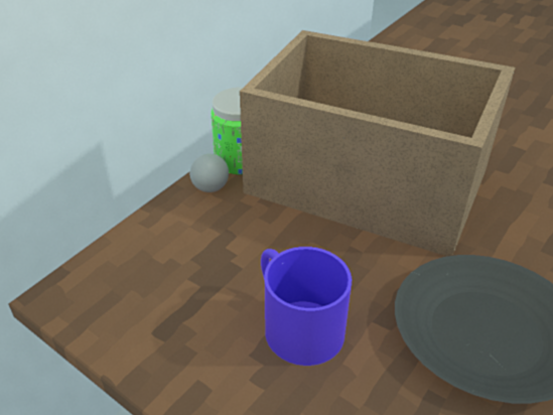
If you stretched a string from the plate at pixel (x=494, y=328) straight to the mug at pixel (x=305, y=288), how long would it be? Roughly 212 mm.
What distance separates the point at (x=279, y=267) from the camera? Roughly 666 mm.
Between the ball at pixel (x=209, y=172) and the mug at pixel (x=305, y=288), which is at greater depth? The ball.
